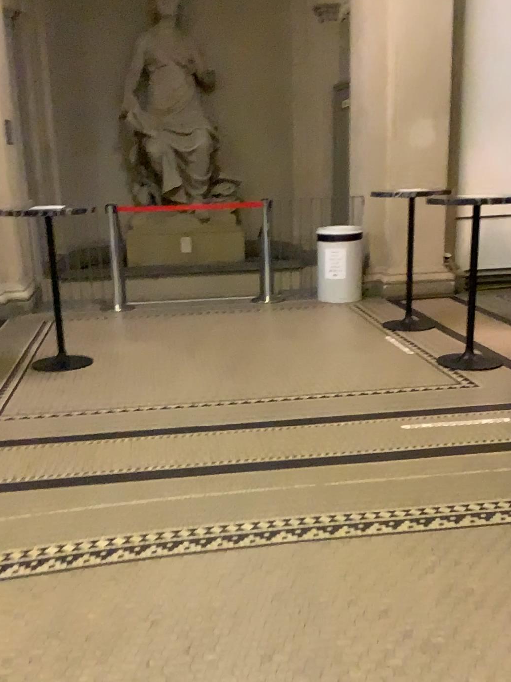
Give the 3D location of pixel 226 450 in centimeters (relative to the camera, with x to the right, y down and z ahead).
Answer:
(-14, 54, 388)

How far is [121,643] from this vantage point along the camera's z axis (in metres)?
2.33

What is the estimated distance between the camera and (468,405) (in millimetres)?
4367

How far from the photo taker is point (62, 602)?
101 inches

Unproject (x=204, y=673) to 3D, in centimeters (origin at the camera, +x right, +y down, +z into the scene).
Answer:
(-14, 93, 218)

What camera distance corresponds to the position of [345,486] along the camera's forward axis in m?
3.41

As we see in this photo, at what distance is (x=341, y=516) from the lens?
10.2 feet

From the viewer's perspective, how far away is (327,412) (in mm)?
4349

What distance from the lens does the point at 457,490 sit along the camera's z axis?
3.32 m

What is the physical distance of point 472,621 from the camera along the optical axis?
2390mm

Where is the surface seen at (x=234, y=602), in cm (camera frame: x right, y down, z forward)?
(-7, 84, 252)

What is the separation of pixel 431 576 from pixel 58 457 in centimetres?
196

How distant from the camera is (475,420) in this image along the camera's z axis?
4150mm
